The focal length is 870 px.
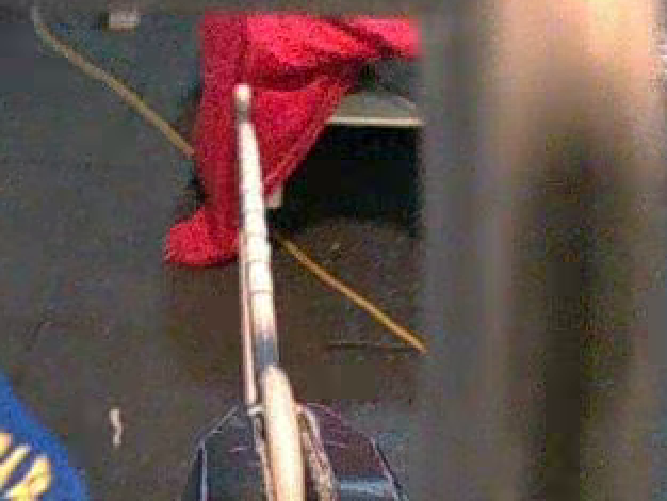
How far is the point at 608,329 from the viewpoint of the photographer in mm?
77

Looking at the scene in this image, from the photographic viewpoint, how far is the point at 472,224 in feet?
0.252

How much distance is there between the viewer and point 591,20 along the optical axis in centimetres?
7.5

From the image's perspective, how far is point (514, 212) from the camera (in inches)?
2.98

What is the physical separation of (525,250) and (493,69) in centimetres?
1.5

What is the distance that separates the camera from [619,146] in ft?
0.251

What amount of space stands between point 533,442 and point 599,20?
0.035m

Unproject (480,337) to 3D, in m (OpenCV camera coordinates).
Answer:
(0.012, 0.008, 0.076)

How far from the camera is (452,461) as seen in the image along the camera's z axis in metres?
0.078

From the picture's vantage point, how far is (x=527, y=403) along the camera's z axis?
2.97 inches

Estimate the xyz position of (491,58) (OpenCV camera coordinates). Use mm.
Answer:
(13, -16, 76)

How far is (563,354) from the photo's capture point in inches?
2.98

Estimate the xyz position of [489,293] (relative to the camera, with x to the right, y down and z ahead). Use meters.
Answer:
(0.013, 0.004, 0.076)

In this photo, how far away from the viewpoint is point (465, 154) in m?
0.077
